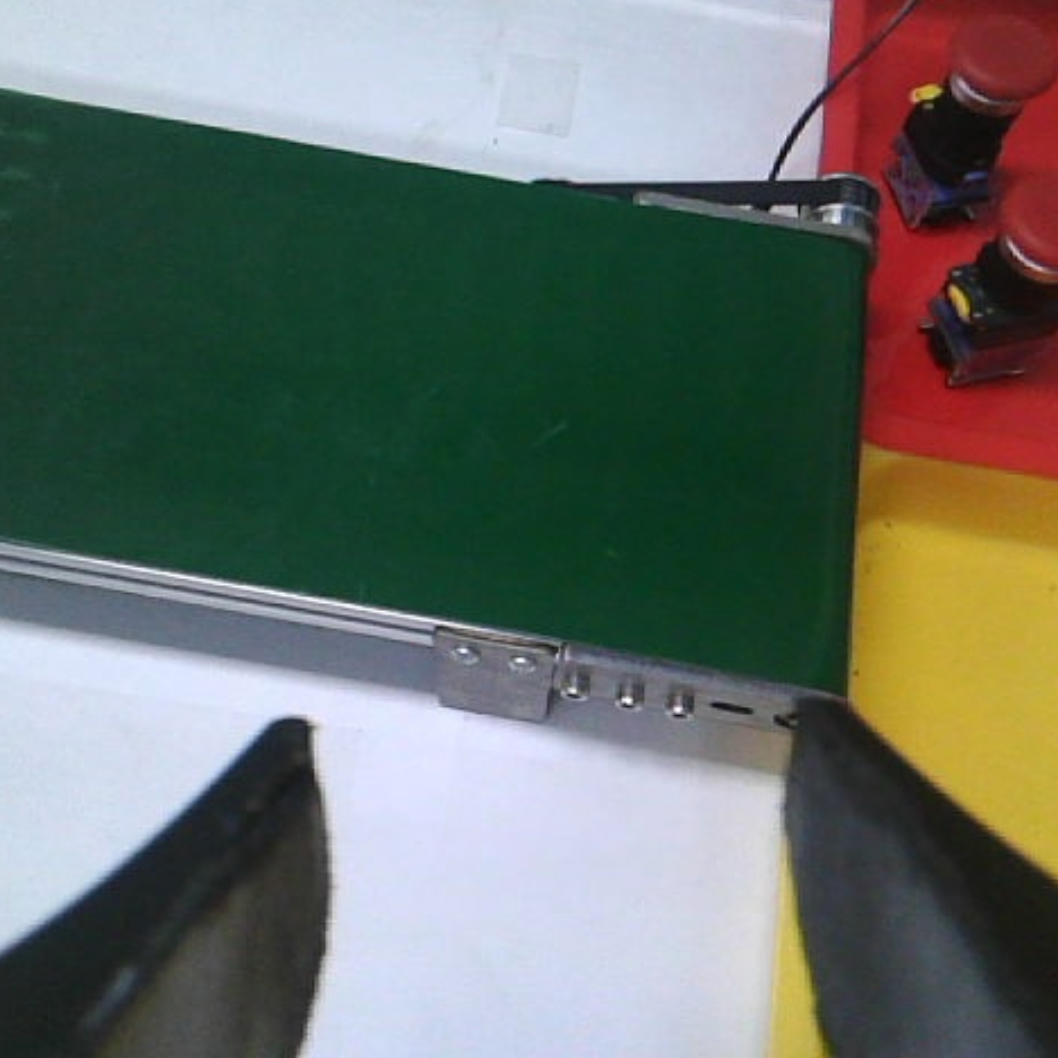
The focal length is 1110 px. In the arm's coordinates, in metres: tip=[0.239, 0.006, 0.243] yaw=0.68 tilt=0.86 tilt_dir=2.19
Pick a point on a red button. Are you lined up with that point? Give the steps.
Red button: pixel (1009, 62)
Going straight down, the gripper lands at: (520, 987)
Offset right in the image ≈ 0.168 m
Offset up in the image ≈ 0.285 m
Image right, in the arm's axes = (cos(yaw), sin(yaw)) = (cos(0.68), sin(0.68)) = (0.778, 0.629)
Image up, in the arm's axes = (-sin(yaw), cos(yaw)) = (-0.629, 0.778)
Move = offset right × image right + offset up × image up = 0.168 × (0.778, 0.629) + 0.285 × (-0.629, 0.778) = (-0.049, 0.327) m
New position = tip + move = (0.239, 0.006) + (-0.049, 0.327) = (0.190, 0.333) m
Length of the move = √((-0.049)² + 0.327²) = 0.331 m
Lined up (within 0.02 m)? 0.331 ≥ 0.02, so no
